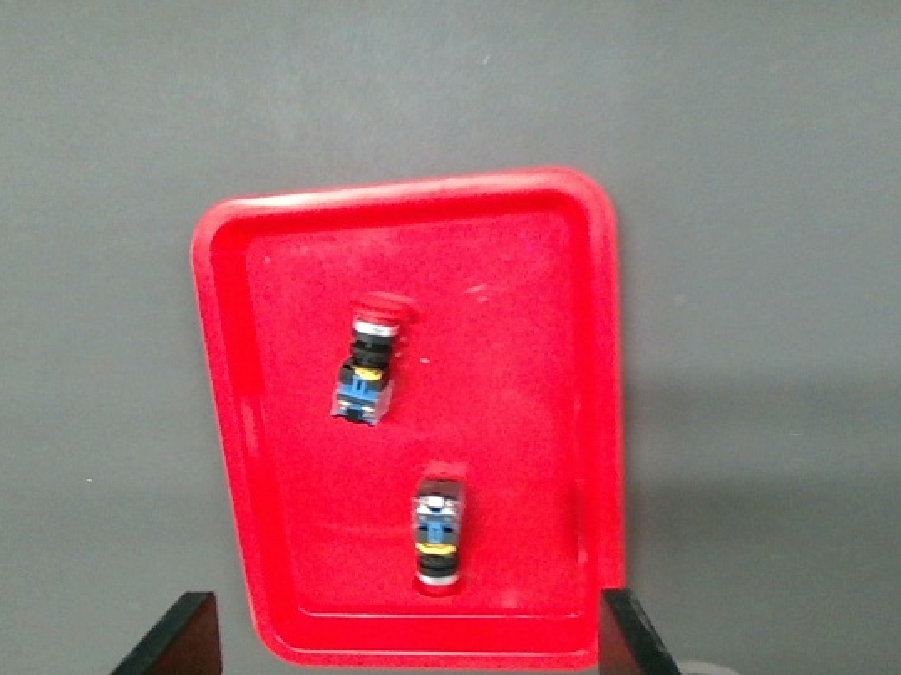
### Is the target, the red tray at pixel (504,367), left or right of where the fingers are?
Right.

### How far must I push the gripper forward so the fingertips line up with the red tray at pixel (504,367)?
273 mm.

